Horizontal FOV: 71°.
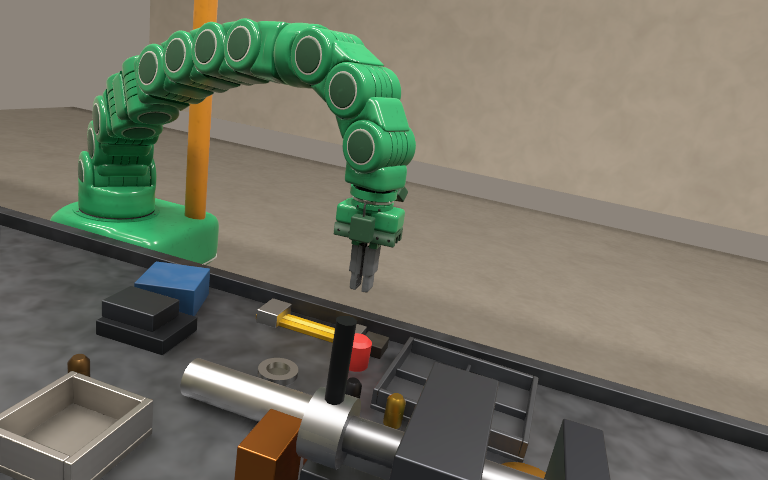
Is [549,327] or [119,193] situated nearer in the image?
[119,193]

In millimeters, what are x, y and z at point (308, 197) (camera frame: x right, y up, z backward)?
(-703, 396, -5002)

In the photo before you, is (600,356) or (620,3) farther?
(620,3)

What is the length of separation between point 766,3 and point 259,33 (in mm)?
7426

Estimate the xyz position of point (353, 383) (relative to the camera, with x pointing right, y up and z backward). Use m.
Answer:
(-0.042, -0.200, -0.747)

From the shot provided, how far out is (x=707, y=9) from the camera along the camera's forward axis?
6.339 metres

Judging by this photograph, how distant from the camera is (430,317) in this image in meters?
3.027

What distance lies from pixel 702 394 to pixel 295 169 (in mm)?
4498

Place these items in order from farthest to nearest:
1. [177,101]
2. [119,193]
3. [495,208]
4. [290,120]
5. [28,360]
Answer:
[290,120], [495,208], [119,193], [177,101], [28,360]

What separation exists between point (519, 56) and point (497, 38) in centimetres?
37.6

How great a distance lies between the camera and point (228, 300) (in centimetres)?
101.3

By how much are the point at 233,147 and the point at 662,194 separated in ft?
18.136

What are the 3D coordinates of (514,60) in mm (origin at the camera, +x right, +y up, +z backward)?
(1724, 2371, -7092)

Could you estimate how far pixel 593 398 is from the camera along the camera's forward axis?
2.902 feet

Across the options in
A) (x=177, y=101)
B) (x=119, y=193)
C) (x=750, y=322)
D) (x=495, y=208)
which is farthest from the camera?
(x=495, y=208)

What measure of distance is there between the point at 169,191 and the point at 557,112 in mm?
5025

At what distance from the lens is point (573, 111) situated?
7.049 m

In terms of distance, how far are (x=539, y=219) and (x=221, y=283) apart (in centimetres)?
501.8

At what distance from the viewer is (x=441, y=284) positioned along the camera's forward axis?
3.516 m

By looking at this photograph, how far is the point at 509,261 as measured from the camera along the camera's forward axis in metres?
4.186

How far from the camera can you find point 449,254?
4.112 meters

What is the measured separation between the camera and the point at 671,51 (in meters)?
6.555

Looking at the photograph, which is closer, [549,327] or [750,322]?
[549,327]
